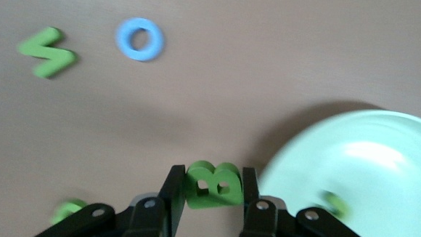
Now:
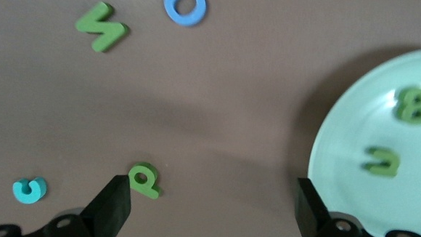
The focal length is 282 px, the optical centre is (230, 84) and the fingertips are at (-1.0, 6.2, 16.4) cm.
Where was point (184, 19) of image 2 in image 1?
[138, 53]
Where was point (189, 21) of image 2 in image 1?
[144, 56]
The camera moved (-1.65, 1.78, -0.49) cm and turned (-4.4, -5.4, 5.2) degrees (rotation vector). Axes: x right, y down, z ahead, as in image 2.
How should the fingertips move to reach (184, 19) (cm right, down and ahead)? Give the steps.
In image 1: (138, 53)
Lens distortion: small
Without the rotation = (138, 53) rotated by (4.4, 5.4, -5.2) degrees = (162, 39)
Parallax in x = 162 - 184 = -22 px
Pixels from centre = 162 - 230 = -68 px
Depth = (focal length · move right - pixels from centre · move ahead) / parallax = (282 · (-1.65) - (-68) · (-0.49)) / (-22) = (-465.3 - 33.32) / (-22) = -498.62 / (-22) = 22.7 cm
Right of the camera = (x - centre x) · depth / focal length = (184 - 230) · 22.7 / 282 = -3.7 cm
Down from the camera = (y - centre y) · depth / focal length = (19 - 84) · 22.7 / 282 = -5.2 cm
From the fingertips = (right, down, depth) - fingertips = (-3.7, -5.2, 22.7) - (-1.0, 6.2, 16.4) = (-2.7, -11.4, 6.3) cm
If I closed now, would that point be between the fingertips? no
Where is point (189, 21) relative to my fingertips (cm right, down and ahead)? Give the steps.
In image 1: (144, 56)
Lens distortion: small
Without the rotation = (144, 56) rotated by (4.4, 5.4, -5.2) degrees = (169, 42)
Parallax in y = 42 - 21 = 21 px
Pixels from centre = 42 - 84 = -42 px
Depth = (focal length · move down - pixels from centre · move ahead) / parallax = (282 · 1.78 - (-42) · (-0.49)) / 21 = (501.96 - 20.58) / 21 = 481.38 / 21 = 22.9 cm
Right of the camera = (x - centre x) · depth / focal length = (189 - 230) · 22.9 / 282 = -3.3 cm
Down from the camera = (y - centre y) · depth / focal length = (21 - 84) · 22.9 / 282 = -5.1 cm
From the fingertips = (right, down, depth) - fingertips = (-3.3, -5.1, 22.9) - (-1.0, 6.2, 16.4) = (-2.3, -11.3, 6.5) cm
If I closed now, would that point be between the fingertips? no
